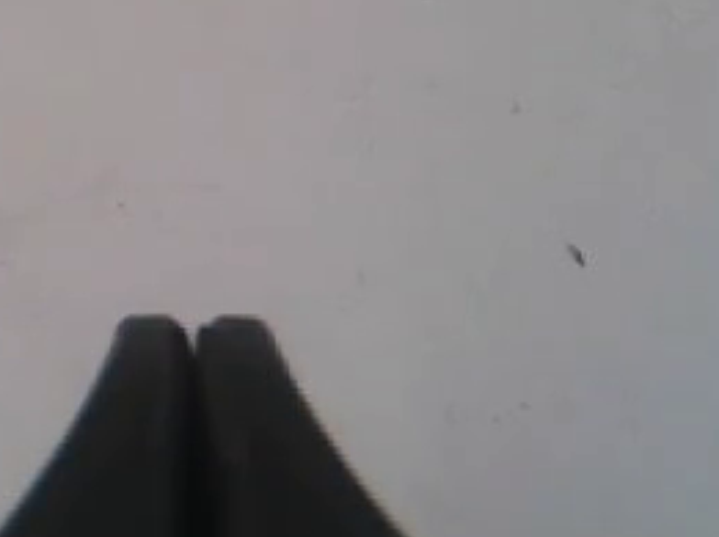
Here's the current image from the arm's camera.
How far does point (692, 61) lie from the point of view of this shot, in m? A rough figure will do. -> 0.28
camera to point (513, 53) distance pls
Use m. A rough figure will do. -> 0.28
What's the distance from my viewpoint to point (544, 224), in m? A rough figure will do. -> 0.26
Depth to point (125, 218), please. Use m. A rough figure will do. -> 0.25
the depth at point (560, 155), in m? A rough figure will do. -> 0.27
